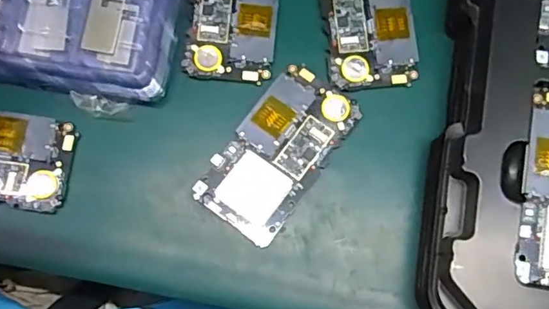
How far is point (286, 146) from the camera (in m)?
0.362
